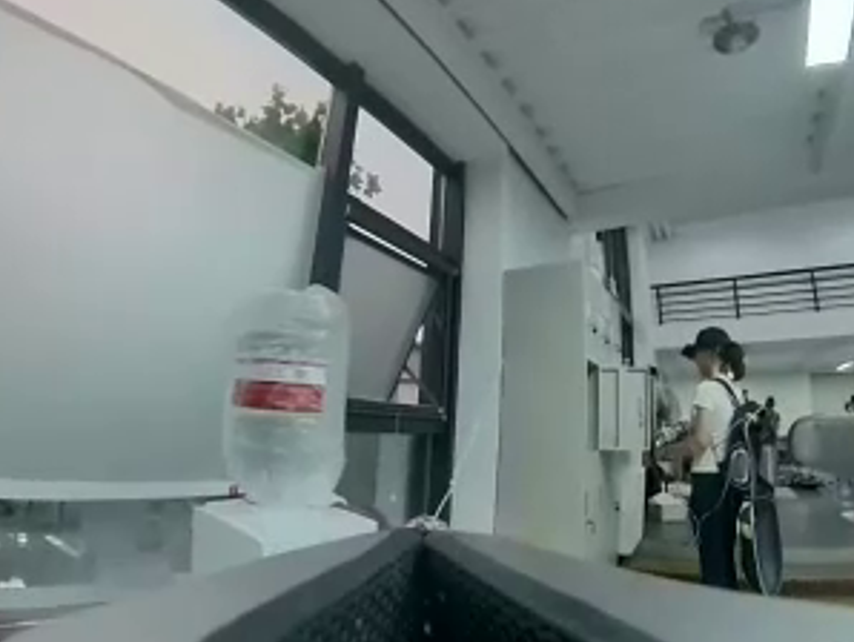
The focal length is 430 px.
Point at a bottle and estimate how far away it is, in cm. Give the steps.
Location: (288, 385)
Edges: (227, 396), (342, 396)
Size in pixels = 342 - 227 = 115 px
Actual size ≈ 23.6 cm
Depth = focal length · actual size / size in pixels = 430 · 23.6 / 115 = 88.2 cm
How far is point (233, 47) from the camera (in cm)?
139.9
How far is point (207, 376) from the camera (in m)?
1.265
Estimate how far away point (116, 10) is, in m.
1.024
